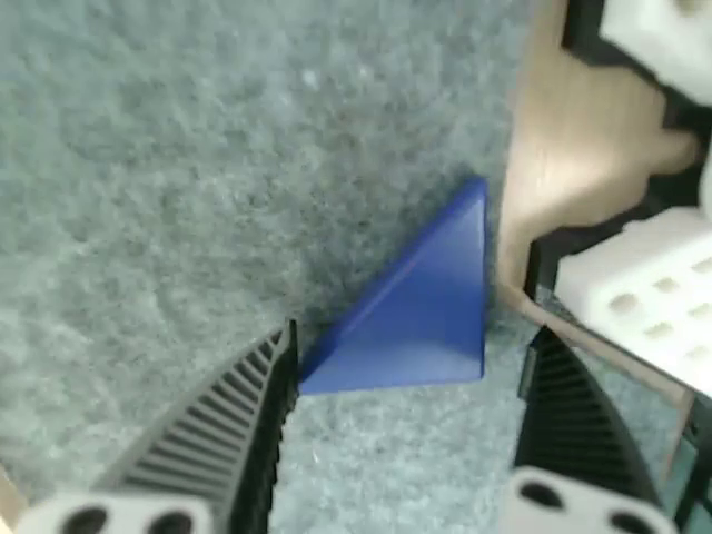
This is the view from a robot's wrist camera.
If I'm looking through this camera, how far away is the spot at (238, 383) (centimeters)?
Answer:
10.1 centimeters
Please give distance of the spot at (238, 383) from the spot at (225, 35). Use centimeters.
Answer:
6.8 centimeters
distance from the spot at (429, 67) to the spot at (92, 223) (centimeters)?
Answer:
8.0 centimeters
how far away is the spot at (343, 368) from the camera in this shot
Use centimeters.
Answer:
11.9 centimeters
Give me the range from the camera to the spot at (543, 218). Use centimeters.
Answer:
11.3 centimeters
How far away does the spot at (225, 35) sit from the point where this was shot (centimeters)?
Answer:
9.7 centimeters
